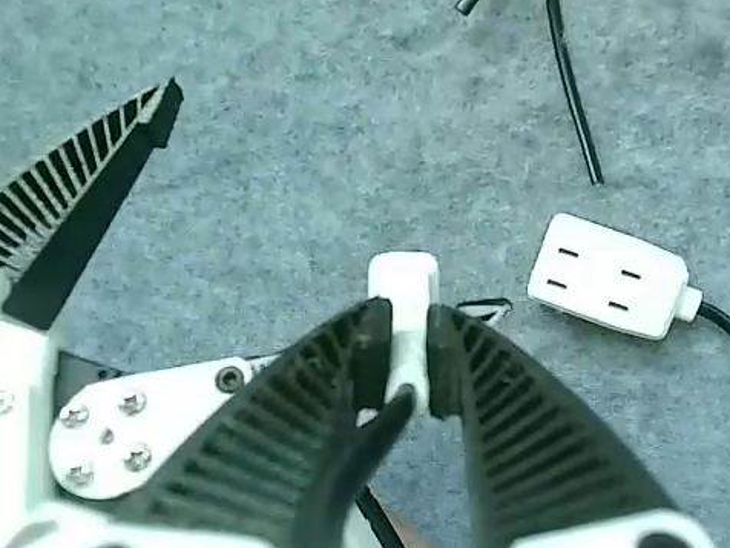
[request] what depth is the white outlet block located at (611, 278) at
[reply] 9.0 inches.
[request] Sanity check: how long is the white outlet block located at (611, 278) really?
[reply] 2.2 inches.
[request] What does the white outlet block located at (611, 278) measure across?
[reply] 1.2 inches.
[request] What's the distance to the small white plug located at (404, 278) from the camera position?
[reply] 6.0 inches.
